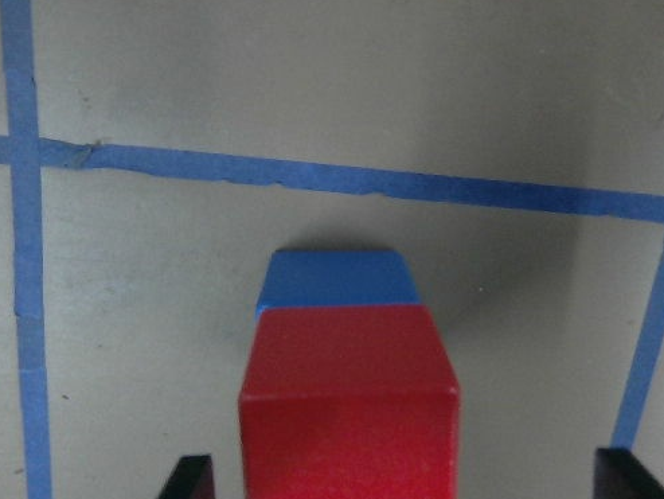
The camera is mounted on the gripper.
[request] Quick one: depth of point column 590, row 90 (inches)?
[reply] 8.4 in
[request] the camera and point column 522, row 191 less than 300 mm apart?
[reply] yep
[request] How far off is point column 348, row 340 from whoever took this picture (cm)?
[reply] 16.5 cm
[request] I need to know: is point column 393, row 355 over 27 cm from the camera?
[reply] nope
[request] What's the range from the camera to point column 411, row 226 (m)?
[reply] 0.228 m
